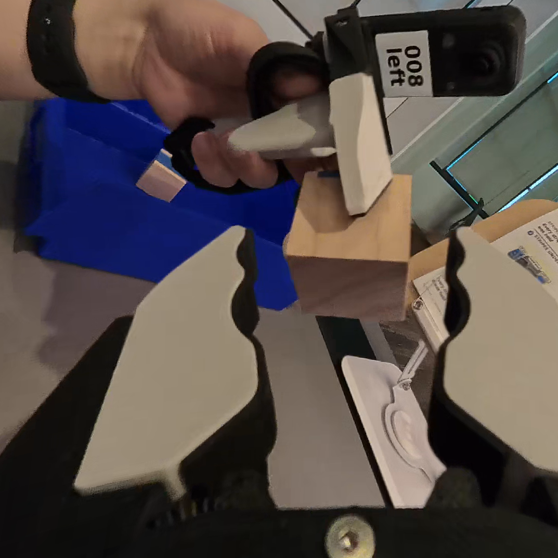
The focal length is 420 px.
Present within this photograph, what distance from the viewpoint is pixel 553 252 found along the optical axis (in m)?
0.441

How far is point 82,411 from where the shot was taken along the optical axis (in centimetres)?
7.9

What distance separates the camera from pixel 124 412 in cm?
7.8

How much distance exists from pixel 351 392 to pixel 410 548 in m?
0.498

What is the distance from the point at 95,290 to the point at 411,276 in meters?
0.344

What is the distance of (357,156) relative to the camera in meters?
0.127

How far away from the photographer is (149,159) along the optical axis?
0.536m

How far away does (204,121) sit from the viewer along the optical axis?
0.740 ft

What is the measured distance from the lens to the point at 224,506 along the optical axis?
62 mm

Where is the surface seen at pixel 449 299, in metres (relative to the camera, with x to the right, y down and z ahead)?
(0.042, 0.005, 0.097)

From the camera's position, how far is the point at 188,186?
565 mm

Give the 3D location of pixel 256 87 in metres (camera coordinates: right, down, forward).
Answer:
(-0.008, -0.080, 0.173)

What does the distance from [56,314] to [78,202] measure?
8.4cm

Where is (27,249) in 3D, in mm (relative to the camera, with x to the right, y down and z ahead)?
(-186, -25, 362)

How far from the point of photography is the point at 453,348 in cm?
7.8
